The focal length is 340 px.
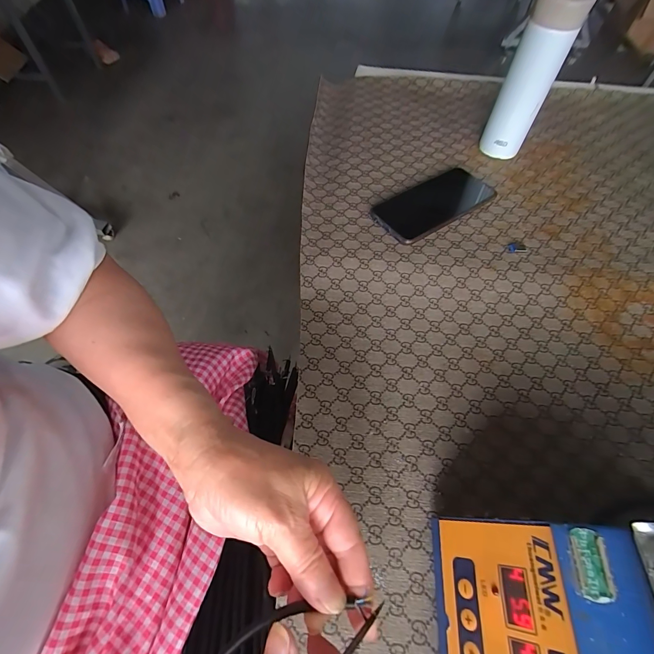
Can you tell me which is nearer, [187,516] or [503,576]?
[503,576]

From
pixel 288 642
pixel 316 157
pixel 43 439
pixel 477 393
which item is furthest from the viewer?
pixel 316 157

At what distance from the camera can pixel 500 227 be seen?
412 millimetres

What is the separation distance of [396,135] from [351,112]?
84 millimetres

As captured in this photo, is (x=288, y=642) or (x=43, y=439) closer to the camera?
(x=288, y=642)

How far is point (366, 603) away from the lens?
0.574 ft

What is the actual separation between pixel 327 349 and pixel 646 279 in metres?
0.36

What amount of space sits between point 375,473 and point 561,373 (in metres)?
0.21

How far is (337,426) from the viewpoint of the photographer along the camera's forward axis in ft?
1.02

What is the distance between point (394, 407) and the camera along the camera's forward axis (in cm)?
32.0

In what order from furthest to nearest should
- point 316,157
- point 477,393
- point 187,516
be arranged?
point 316,157
point 477,393
point 187,516

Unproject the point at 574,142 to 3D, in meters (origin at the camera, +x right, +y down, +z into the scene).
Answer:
(0.363, -0.270, 0.503)

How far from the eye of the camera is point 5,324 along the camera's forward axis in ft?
0.65

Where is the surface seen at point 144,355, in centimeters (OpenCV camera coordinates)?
(-11.7, 1.8, 22.0)

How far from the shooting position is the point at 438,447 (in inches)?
11.87

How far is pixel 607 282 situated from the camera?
0.37 metres

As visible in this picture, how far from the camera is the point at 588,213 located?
16.85 inches

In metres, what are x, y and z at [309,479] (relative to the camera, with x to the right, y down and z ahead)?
(-0.009, 0.083, 0.186)

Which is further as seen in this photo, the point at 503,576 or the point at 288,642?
the point at 503,576

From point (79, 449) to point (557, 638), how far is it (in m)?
0.33

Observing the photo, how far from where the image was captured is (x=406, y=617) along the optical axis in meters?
0.25

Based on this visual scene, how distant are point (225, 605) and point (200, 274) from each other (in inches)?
43.67
